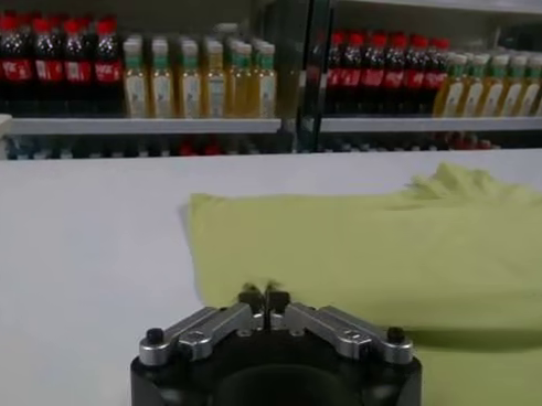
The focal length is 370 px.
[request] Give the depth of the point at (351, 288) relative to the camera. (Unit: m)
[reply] About 0.290 metres.
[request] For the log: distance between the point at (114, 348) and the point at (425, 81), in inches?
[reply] About 47.1 inches.
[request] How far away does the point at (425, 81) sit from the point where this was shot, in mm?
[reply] About 1161 millimetres.
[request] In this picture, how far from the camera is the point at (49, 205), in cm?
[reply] About 36.6 centimetres.
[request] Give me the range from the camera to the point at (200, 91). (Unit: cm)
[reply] About 98.2 centimetres.
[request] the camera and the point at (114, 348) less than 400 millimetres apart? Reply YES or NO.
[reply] YES.
